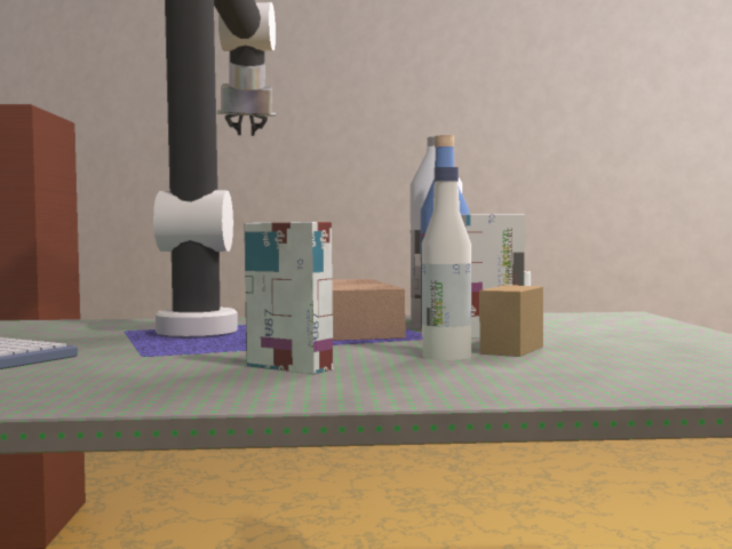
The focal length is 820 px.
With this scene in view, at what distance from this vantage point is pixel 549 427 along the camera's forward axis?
0.710 metres

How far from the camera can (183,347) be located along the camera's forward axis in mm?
1101

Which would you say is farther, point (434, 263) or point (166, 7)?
point (166, 7)

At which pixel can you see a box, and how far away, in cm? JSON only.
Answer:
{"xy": [367, 310], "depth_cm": 115.6}

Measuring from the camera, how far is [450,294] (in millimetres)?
971

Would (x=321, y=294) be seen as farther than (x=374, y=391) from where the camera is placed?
Yes

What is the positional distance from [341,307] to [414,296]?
10.05 inches

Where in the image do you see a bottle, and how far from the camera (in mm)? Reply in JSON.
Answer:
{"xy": [446, 275], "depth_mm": 969}

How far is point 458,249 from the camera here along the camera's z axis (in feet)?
3.182

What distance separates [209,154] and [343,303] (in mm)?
302

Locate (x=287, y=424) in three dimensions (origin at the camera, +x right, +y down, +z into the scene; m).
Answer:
(-0.067, 0.129, 0.698)

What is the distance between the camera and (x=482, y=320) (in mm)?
1015

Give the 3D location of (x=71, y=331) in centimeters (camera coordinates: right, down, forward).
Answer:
(-46.6, 9.0, 129.2)

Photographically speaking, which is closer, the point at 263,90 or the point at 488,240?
the point at 488,240

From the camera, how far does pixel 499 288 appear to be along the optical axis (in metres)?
1.033

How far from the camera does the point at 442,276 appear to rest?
970 mm

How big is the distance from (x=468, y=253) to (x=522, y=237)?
0.222 m

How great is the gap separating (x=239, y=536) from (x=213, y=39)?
1.321 metres

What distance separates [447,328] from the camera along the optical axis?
97.3 centimetres
